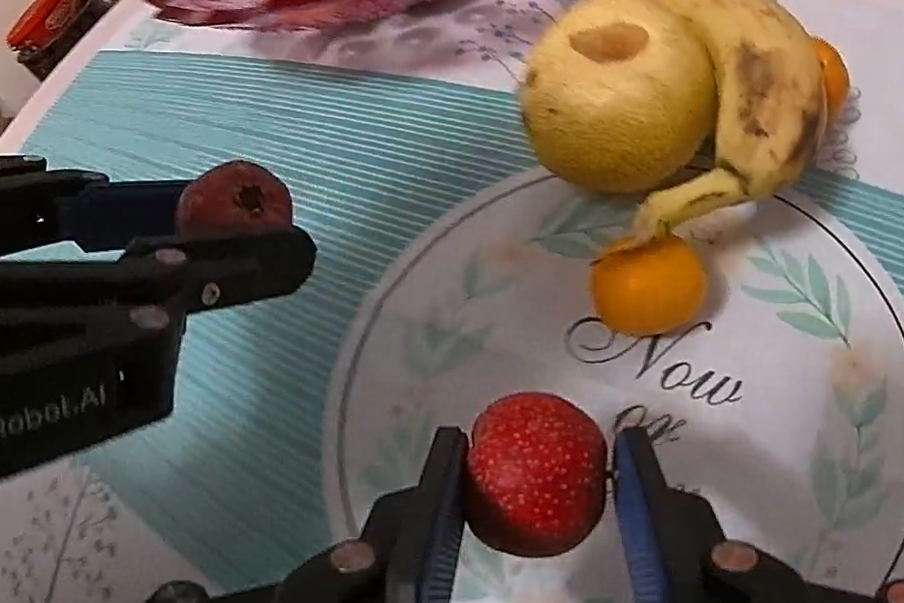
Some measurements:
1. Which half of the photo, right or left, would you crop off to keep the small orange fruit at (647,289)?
Left.
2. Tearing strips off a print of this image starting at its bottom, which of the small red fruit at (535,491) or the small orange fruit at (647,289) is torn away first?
The small red fruit.
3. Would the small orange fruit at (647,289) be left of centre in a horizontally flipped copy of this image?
Yes.
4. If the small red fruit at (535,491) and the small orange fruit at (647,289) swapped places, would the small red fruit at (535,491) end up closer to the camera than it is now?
No.
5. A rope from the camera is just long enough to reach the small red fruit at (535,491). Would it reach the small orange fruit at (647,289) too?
No.
